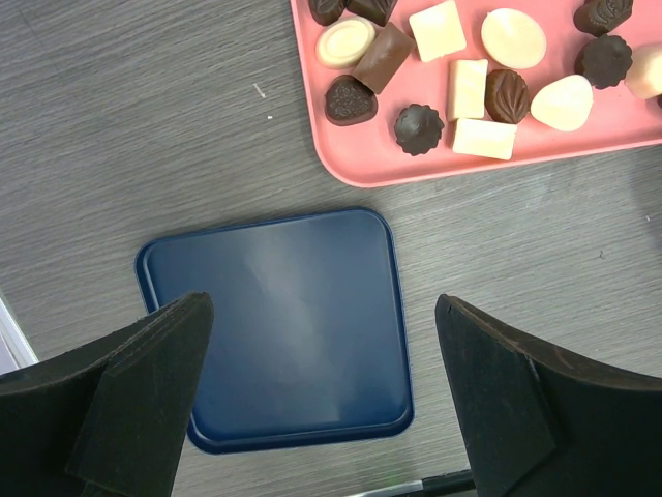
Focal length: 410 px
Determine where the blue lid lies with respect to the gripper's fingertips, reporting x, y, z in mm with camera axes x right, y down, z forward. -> (-16, 72, 167)
